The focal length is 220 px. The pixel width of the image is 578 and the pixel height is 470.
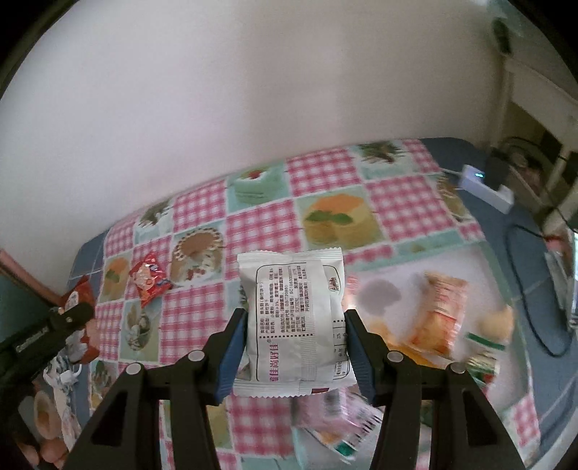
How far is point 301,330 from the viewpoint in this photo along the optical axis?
102mm

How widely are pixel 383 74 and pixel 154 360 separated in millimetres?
635

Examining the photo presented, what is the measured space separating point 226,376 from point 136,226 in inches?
19.37

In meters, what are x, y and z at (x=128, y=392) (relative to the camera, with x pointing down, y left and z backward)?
(0.045, 0.053, -0.047)

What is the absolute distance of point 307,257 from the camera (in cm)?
13.3

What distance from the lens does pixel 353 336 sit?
0.09 meters

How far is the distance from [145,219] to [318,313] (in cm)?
47.3

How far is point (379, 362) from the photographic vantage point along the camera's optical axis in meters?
0.07

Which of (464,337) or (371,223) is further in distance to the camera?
(371,223)

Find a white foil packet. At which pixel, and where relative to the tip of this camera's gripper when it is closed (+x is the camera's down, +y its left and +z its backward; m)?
[294, 321], offset (-0.004, 0.000, 0.025)

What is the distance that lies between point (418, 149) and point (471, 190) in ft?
0.45

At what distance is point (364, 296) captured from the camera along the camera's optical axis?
260 millimetres

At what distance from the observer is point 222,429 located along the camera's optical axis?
0.679ft

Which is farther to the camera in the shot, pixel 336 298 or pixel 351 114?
pixel 351 114

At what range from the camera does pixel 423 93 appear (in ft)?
1.01

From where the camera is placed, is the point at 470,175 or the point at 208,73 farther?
the point at 470,175

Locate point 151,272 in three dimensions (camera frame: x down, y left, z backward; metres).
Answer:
(0.031, 0.246, -0.333)

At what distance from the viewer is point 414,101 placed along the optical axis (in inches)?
12.85
